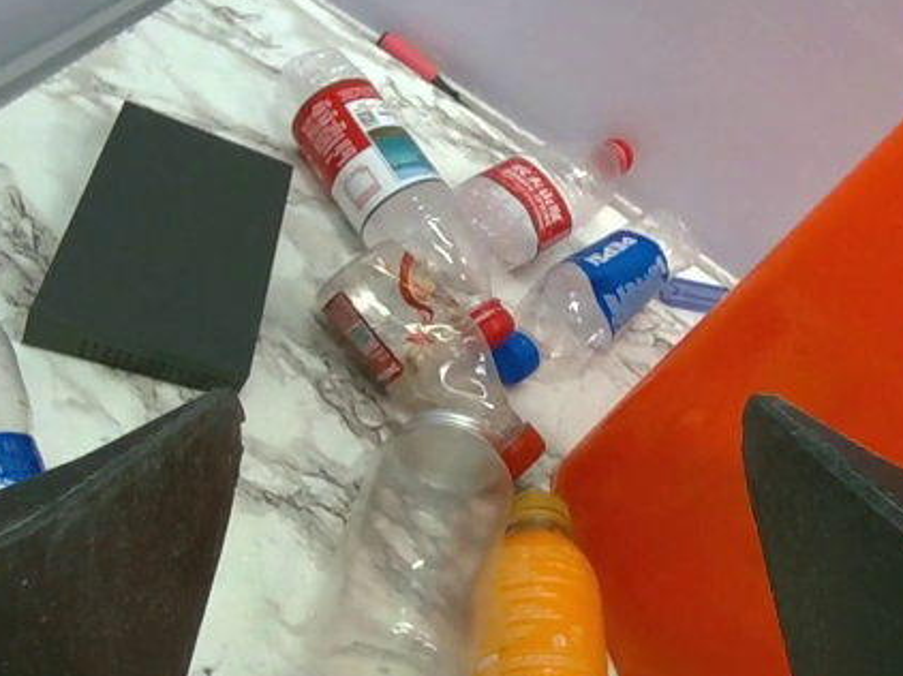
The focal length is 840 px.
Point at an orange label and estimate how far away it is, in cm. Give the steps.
Position in the image: (544, 623)
Edge pixels: (484, 617), (600, 617)
Apparent size = 600 − 484 = 116 px
Actual size ≈ 5.4 cm
Distance from the camera = focal length × actual size ÷ apparent size = 840 × 5.4 ÷ 116 = 39.1 cm
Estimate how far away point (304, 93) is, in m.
0.560
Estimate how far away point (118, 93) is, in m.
0.505
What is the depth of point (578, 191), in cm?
67.7
